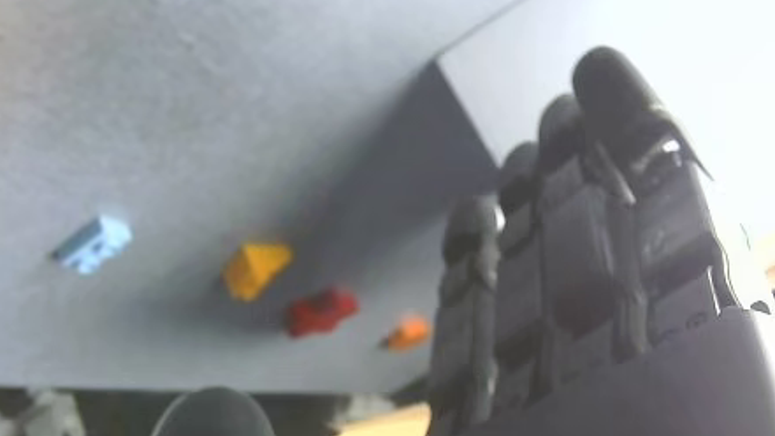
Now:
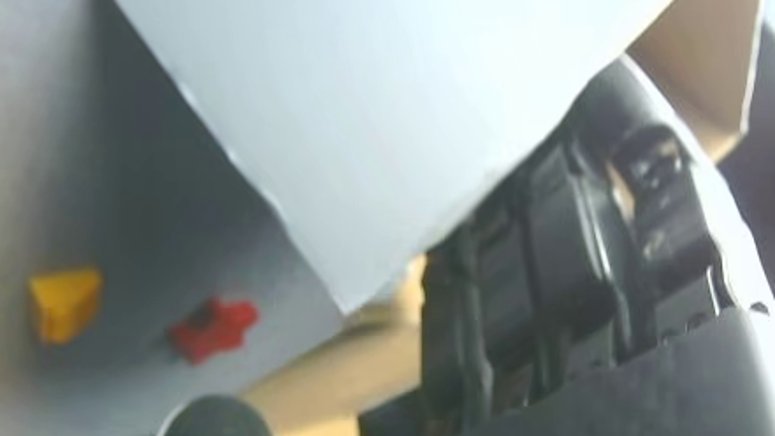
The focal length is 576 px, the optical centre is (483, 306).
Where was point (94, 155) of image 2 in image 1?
[347, 169]
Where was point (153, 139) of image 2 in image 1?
[386, 166]
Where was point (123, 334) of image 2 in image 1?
[265, 301]
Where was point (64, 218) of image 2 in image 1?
[299, 207]
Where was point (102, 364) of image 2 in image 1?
[234, 321]
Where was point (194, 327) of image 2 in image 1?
[312, 308]
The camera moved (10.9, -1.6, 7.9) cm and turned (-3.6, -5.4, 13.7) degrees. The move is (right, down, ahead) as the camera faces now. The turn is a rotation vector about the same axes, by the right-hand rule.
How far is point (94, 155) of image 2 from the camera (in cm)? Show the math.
Same point in image 1: (347, 169)
Lens distortion: small
Corrected for the turn = (347, 169) rotated by (3.6, 5.4, -13.7) degrees = (369, 163)
Disparity in x = 369 - 94 = 275 px
Pixels from centre = 369 - 483 = -114 px
Depth = (focal length × move right - pixels from centre × move ahead) / disparity = (576 × 10.9 - (-114) × 7.9) / 275 = (6278.4 - (-900.6)) / 275 = 7179 / 275 = 26.1 cm
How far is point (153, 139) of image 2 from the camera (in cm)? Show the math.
Same point in image 1: (386, 166)
Lens distortion: small
Corrected for the turn = (386, 166) rotated by (3.6, 5.4, -13.7) degrees = (405, 150)
Disparity in x = 405 - 153 = 252 px
Pixels from centre = 405 - 483 = -78 px
Depth = (focal length × move right - pixels from centre × move ahead) / disparity = (576 × 10.9 - (-78) × 7.9) / 252 = (6278.4 - (-616.2)) / 252 = 6894.6 / 252 = 27.4 cm
